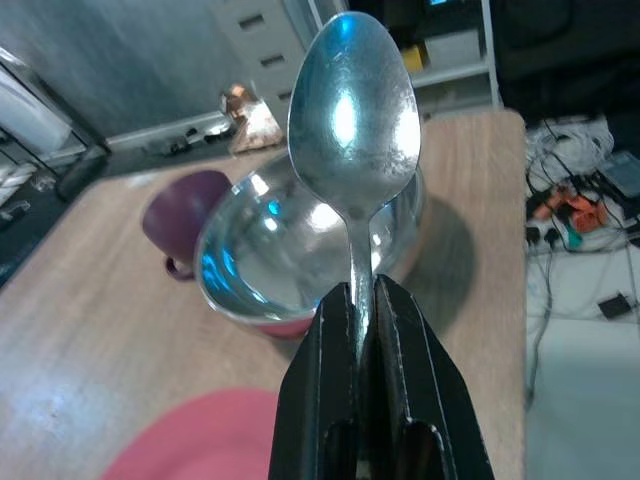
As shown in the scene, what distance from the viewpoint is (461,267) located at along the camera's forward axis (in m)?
0.28

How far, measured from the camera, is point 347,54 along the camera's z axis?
0.13 meters

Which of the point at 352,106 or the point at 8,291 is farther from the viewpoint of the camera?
the point at 8,291

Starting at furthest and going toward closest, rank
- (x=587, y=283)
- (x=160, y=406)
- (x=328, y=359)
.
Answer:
(x=587, y=283) > (x=160, y=406) > (x=328, y=359)

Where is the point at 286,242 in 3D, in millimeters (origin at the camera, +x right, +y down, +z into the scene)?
(-28, 3, 306)

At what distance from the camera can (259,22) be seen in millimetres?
1310

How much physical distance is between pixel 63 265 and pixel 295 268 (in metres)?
0.40

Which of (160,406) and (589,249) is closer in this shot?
(160,406)

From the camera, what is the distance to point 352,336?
81 mm

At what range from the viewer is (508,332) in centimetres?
24.1

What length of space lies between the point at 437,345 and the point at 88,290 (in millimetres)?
492

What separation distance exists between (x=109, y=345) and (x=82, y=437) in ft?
0.28

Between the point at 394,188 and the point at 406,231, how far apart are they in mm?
129

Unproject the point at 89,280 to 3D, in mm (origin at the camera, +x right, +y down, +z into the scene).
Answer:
(-279, 50, 483)

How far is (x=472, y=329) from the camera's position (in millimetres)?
251

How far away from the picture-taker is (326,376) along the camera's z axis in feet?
0.23

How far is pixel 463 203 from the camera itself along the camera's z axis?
1.045 feet

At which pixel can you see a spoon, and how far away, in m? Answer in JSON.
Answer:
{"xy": [353, 120], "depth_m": 0.127}
